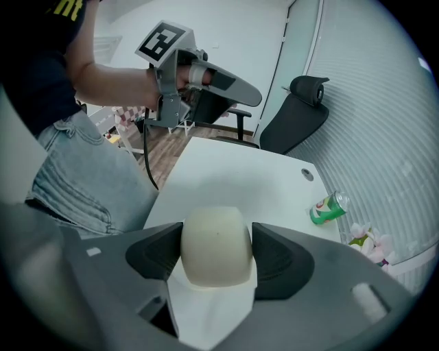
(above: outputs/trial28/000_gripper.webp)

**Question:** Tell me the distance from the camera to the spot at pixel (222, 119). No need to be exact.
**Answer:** ~1.8 metres

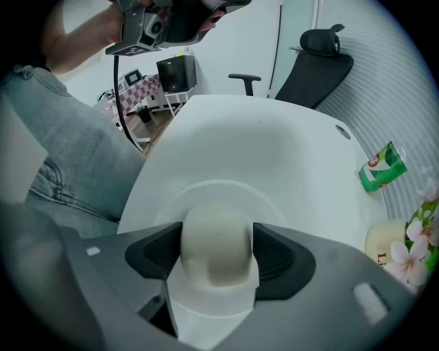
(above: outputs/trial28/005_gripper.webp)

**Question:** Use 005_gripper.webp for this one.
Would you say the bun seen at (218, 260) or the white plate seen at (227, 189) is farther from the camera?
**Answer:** the white plate

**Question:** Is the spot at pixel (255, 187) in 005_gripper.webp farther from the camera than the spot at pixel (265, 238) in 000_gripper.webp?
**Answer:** yes

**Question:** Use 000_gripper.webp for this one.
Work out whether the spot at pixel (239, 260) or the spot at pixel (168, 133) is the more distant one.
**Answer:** the spot at pixel (168, 133)

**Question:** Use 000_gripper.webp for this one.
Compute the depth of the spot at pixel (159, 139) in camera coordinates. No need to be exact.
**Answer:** ~1.6 metres

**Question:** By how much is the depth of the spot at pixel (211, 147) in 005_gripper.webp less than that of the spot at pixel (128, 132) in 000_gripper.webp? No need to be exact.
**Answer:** 1.5 metres

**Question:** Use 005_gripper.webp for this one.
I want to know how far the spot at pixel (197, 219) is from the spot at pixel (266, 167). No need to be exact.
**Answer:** ~0.1 metres

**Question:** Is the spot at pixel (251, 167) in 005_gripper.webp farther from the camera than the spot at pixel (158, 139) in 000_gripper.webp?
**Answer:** no

